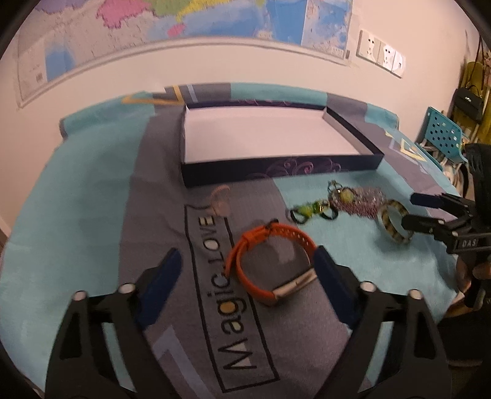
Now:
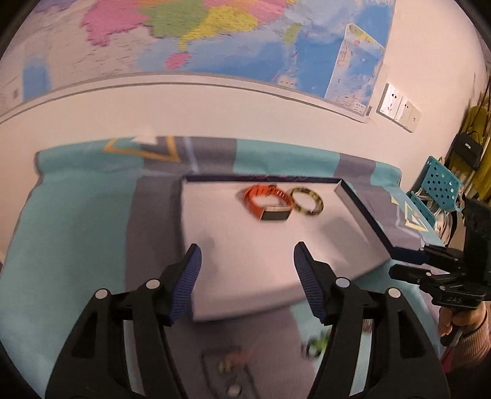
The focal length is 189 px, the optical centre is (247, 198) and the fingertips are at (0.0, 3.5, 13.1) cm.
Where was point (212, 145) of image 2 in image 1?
[210, 88]
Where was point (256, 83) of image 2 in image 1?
[240, 39]
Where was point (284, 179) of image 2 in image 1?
[271, 103]
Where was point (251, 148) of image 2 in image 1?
[244, 88]
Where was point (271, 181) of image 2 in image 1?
[260, 106]
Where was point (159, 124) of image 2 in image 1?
[166, 79]
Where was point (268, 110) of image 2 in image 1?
[254, 58]
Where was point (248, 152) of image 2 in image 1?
[241, 91]
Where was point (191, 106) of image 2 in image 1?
[190, 62]
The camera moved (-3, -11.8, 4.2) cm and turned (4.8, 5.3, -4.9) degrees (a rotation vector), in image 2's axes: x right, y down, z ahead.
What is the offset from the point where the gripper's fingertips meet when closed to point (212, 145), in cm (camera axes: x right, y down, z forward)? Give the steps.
Same point in image 1: (210, 88)
Lens distortion: too large to triangulate
Depth by eye ≈ 31.3 cm
Right of the camera ≈ -6.0 cm
Down from the camera ≈ -9.2 cm
Offset = (right, down, depth) - fingertips = (-6.0, -9.2, 31.3) - (0.0, 3.5, 13.1) = (-6.0, -12.7, 18.2) cm
Would closing now pinch that exact spot? no
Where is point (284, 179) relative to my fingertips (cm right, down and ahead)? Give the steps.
Same point in image 1: (271, 103)
Lens distortion: too large to triangulate
Depth by eye ≈ 30.0 cm
Right of the camera ≈ 6.1 cm
Down from the camera ≈ -3.1 cm
Offset = (right, down, depth) - fingertips = (6.1, -3.1, 30.0) - (0.0, 3.5, 13.1) = (6.1, -6.6, 16.9) cm
Would closing now pinch that exact spot? no
